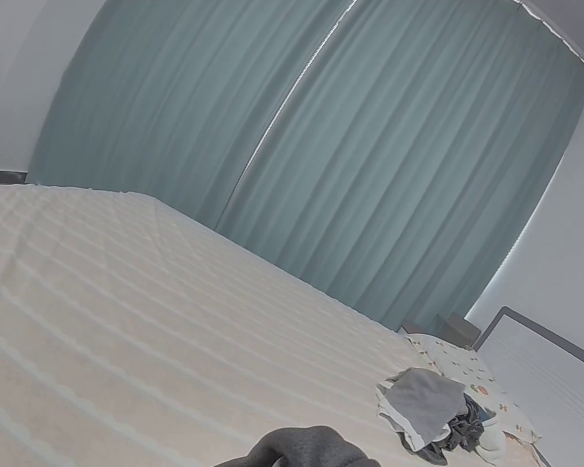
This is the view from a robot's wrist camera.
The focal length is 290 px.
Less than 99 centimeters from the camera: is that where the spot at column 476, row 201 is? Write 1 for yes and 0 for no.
0
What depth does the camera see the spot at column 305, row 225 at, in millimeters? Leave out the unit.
1777
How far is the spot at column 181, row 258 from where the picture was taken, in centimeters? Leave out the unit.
86.2
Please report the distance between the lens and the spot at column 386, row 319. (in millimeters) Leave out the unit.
1777
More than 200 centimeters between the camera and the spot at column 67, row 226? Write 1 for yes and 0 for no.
0
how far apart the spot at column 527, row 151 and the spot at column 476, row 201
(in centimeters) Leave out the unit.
54.8
